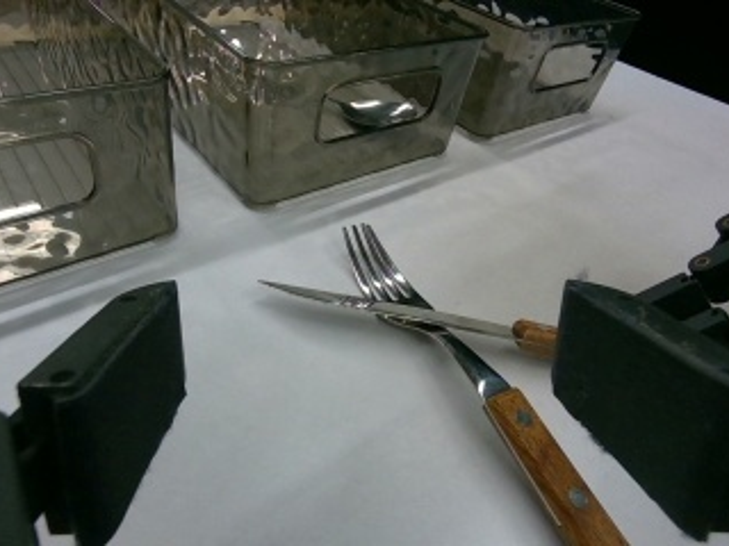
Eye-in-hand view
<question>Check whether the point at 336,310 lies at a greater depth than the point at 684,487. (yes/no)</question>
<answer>yes</answer>
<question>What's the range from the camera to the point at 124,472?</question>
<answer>7.2 cm</answer>
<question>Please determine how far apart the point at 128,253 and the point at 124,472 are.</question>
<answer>16.2 cm</answer>
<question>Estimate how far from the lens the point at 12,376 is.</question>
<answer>16.2 cm</answer>
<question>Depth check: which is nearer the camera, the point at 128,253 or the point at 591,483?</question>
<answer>the point at 591,483</answer>
